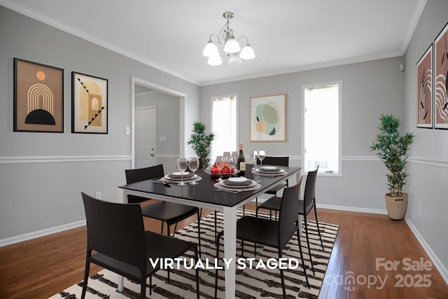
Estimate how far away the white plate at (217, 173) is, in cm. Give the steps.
Edges: (203, 170), (238, 172)
Physical size ≈ 31.4 cm
Size in the image = √((238 - 203)² + (172 - 170)²) = 35 px
Focal length ≈ 230 px
Distance from the camera = focal length × physical size / size in the image = 230 × 31.4 / 35 = 206.3 cm
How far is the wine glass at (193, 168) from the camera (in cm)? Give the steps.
Edges: (193, 157), (193, 184)
Physical size ≈ 20.2 cm
Size in the image = 184 - 157 = 27 px
Distance from the camera = focal length × physical size / size in the image = 230 × 20.2 / 27 = 172.1 cm
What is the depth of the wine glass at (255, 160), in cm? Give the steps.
Edges: (254, 150), (254, 169)
Physical size ≈ 21.2 cm
Size in the image = 169 - 150 = 19 px
Distance from the camera = focal length × physical size / size in the image = 230 × 21.2 / 19 = 256.6 cm
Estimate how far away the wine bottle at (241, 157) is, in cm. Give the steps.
Edges: (241, 143), (241, 175)
Physical size ≈ 31.3 cm
Size in the image = 175 - 143 = 32 px
Distance from the camera = focal length × physical size / size in the image = 230 × 31.3 / 32 = 225.0 cm
